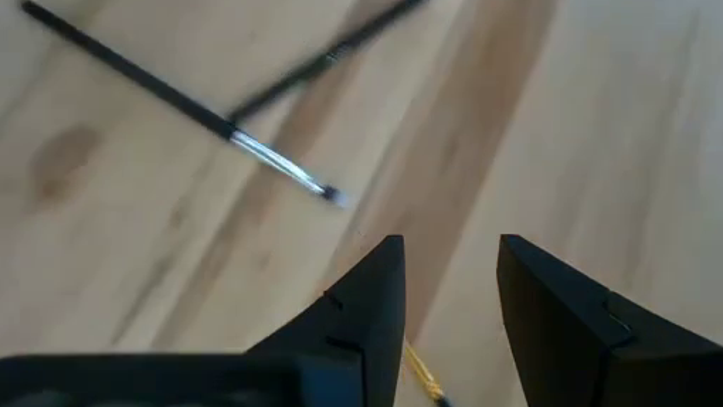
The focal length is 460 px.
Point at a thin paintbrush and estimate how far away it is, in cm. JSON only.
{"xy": [126, 67], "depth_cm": 18.4}
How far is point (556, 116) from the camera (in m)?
0.211
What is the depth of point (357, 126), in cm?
19.6
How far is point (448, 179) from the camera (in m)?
0.196
